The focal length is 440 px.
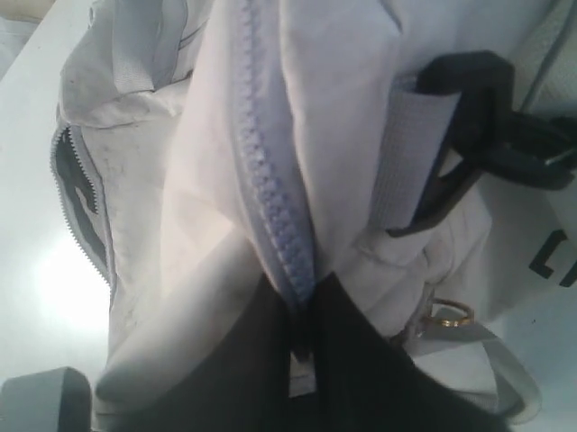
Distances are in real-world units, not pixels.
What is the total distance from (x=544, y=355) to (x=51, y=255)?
2.102 ft

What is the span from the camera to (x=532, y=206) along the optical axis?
0.229 meters

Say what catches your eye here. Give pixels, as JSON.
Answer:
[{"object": "black buckle", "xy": [469, 99]}, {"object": "zipper", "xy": [270, 180]}]

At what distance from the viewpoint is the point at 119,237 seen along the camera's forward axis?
377 millimetres

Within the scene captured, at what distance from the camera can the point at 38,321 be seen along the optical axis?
28.04 inches

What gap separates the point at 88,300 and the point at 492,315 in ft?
1.691

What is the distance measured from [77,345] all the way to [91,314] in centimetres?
7.1

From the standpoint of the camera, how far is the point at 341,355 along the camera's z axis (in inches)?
3.02

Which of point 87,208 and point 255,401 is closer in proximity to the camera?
point 255,401

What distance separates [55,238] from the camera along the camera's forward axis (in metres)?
0.646

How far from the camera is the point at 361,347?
0.259 ft

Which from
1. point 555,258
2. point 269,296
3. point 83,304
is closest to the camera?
point 269,296

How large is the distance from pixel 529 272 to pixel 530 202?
1.51 inches

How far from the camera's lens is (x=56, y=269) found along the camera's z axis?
25.75 inches

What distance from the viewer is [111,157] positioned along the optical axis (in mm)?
386

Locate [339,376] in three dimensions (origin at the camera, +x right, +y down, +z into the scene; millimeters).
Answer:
(8, 29, 71)

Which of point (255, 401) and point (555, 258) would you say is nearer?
point (255, 401)

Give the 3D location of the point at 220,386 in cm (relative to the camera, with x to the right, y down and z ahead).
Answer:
(-1.0, 2.9, 6.9)
